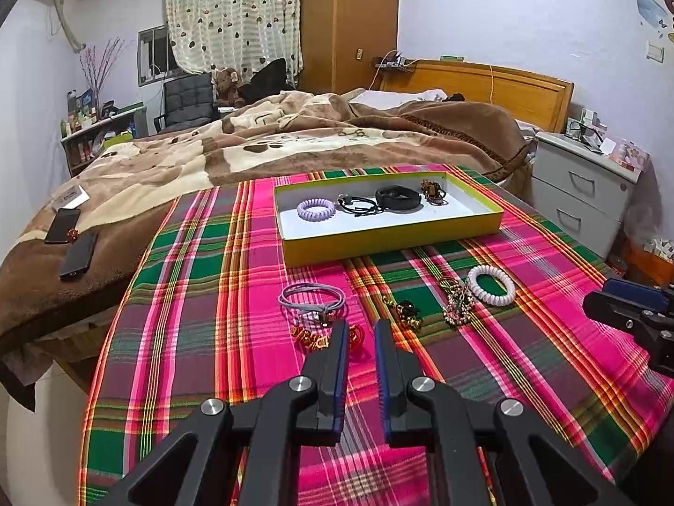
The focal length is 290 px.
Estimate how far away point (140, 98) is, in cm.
165.7
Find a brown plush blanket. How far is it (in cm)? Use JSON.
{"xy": [291, 133], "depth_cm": 106.4}
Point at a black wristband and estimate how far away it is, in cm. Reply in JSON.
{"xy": [395, 197], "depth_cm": 42.6}
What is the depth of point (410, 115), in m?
1.086
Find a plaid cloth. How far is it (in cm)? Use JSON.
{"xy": [200, 328], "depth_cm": 21.1}
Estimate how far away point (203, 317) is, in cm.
22.1
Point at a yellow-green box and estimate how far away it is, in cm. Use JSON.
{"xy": [468, 220], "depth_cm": 32.7}
